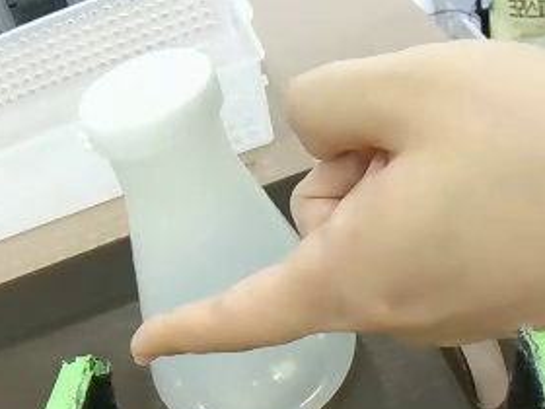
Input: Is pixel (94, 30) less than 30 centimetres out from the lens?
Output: no
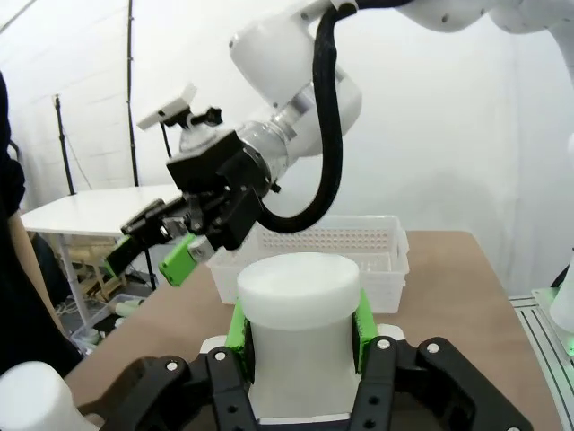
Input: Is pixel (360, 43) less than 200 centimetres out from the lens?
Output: yes
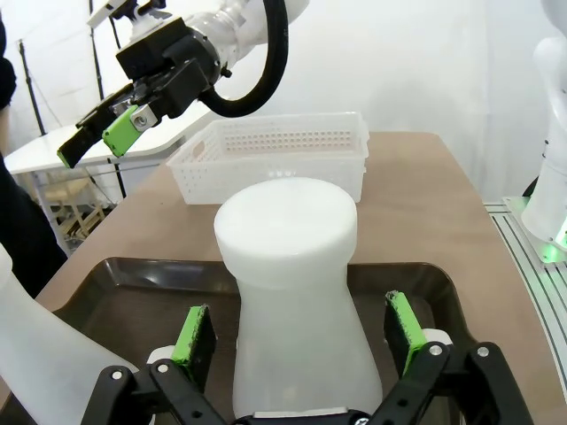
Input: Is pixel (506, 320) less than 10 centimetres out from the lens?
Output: no
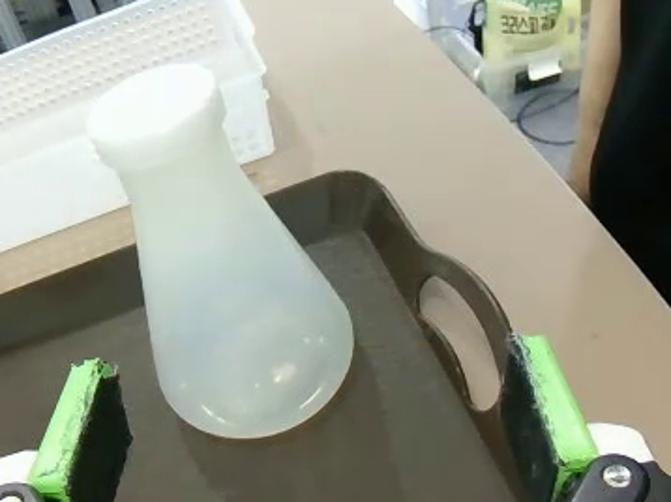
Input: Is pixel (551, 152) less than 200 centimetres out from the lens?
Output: yes
